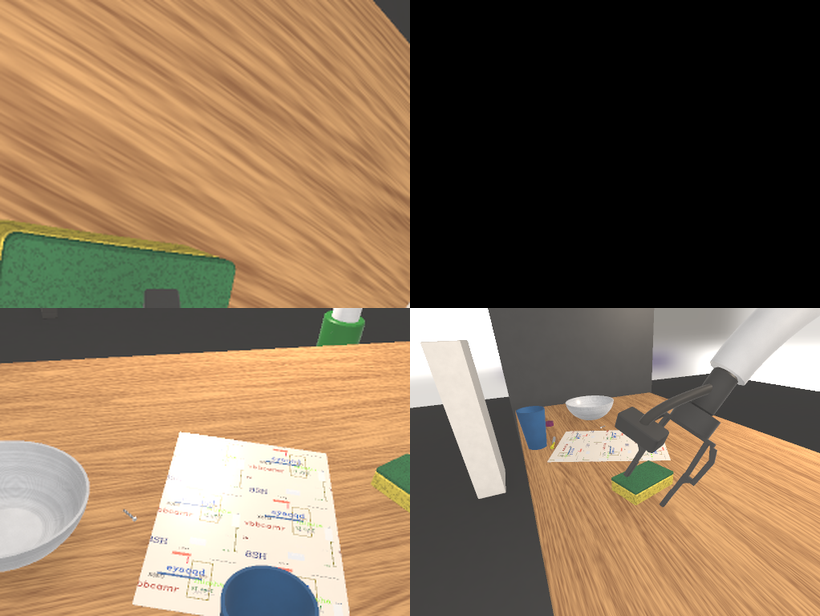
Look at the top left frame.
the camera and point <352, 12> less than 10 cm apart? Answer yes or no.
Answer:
no
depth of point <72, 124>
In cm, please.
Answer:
14.1 cm
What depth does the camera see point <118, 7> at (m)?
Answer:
0.149 m
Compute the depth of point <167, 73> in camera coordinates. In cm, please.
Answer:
15.8 cm
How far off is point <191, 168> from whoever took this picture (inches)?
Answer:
6.4 in
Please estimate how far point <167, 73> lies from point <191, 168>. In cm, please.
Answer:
3.3 cm
